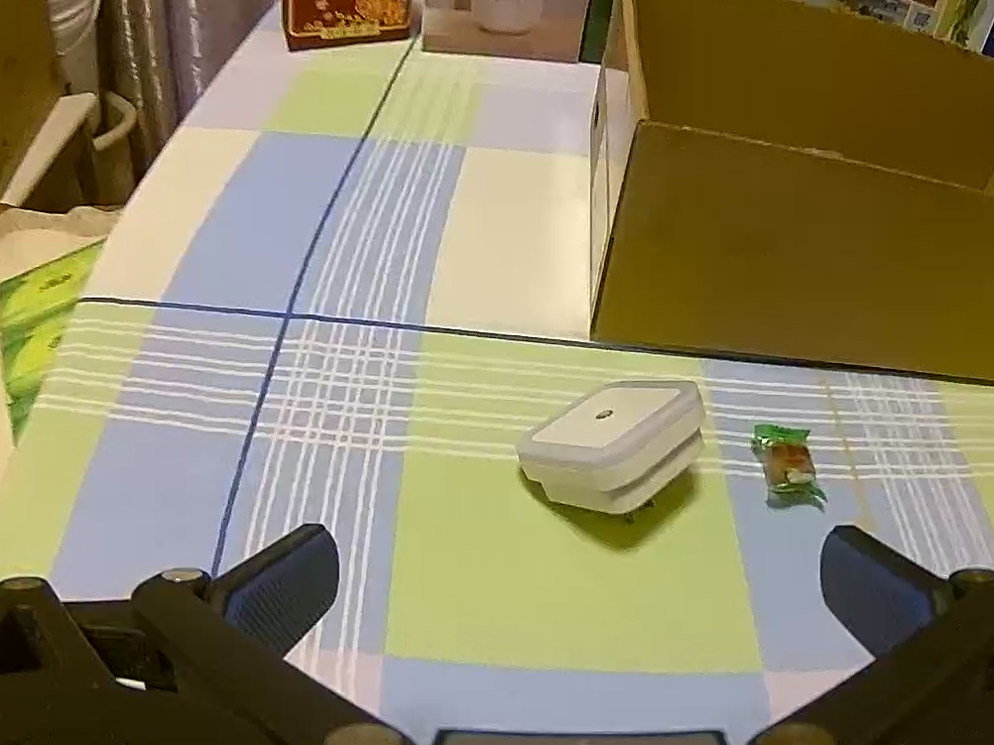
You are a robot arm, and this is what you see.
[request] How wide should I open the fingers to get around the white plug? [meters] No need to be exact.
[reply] about 0.08 m
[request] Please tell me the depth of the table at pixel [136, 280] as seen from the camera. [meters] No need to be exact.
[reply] about 0.36 m
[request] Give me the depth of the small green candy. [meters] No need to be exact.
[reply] about 0.34 m
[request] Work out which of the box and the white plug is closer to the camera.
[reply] the white plug
